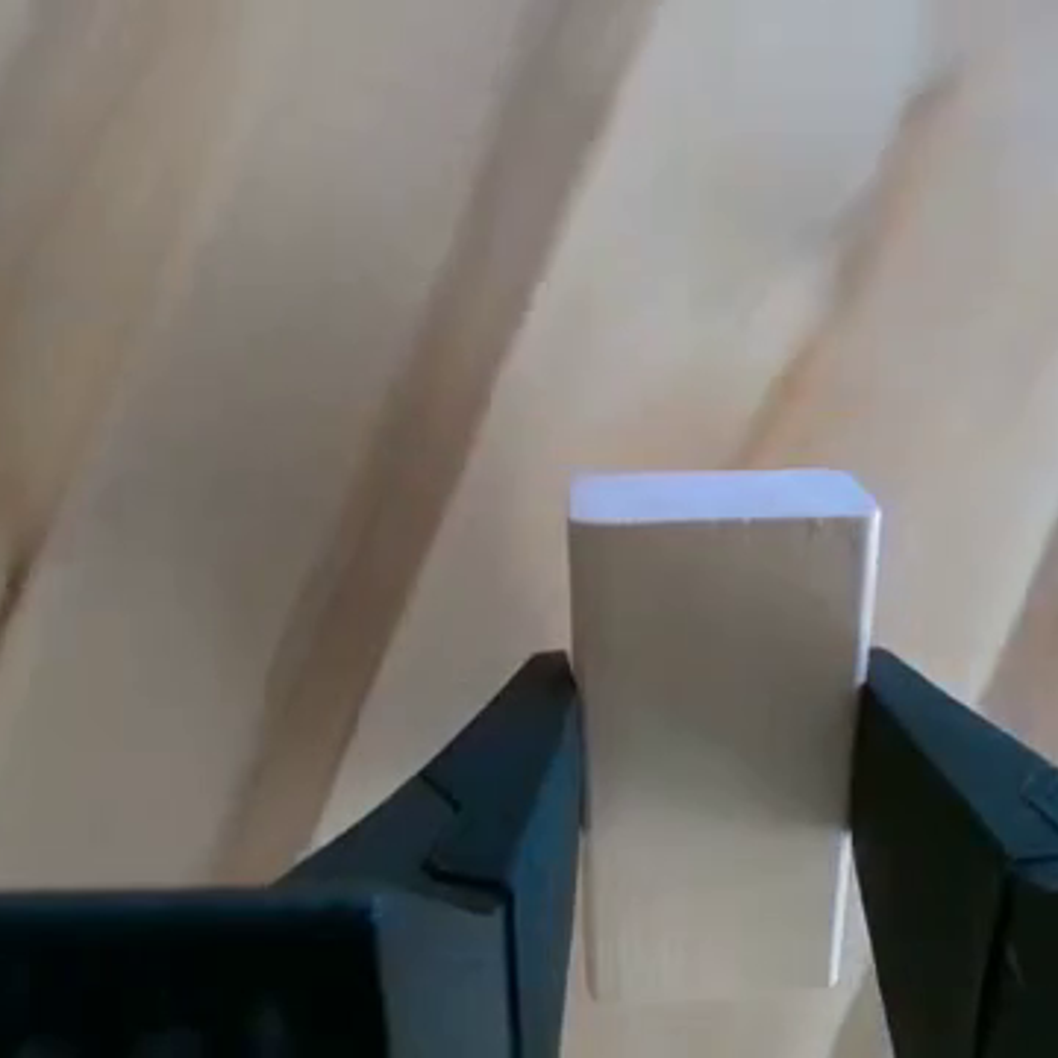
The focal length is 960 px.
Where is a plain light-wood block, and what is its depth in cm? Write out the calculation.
Position in the image: (721, 559)
Endpoints: (589, 734), (850, 734)
Span in the image = 850 − 589 = 261 px
Physical span ≈ 2.6 cm
Distance from the camera = focal length × physical span ÷ span in the image = 960 × 2.6 ÷ 261 = 9.6 cm
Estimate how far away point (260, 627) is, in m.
0.127
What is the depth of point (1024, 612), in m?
0.151
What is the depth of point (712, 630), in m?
0.090
